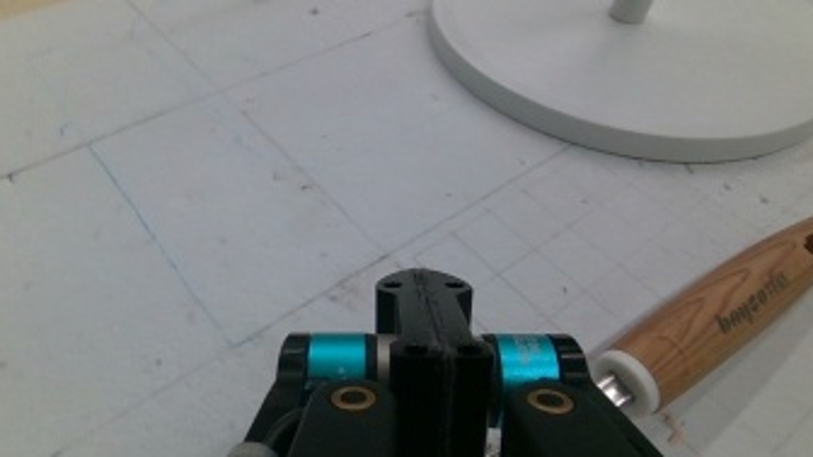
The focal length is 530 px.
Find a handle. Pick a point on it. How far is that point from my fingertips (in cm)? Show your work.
Where the fingertips would meet: at (412, 325), depth ≈ 11.4 cm
Handle: at (727, 310), depth ≈ 15.7 cm
Ahead = object depth - fingertip depth = 15.7 - 11.4 = 4.3 cm
Right of the fingertips ≈ 9.9 cm
Down from the fingertips ≈ -0.1 cm
Total distance = √(ahead² + right² + down²) = √(4.3² + 9.9² + (-0.1)²) = 10.8 cm
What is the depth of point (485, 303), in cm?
18.0
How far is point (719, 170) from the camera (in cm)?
22.4
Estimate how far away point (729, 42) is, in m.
0.267
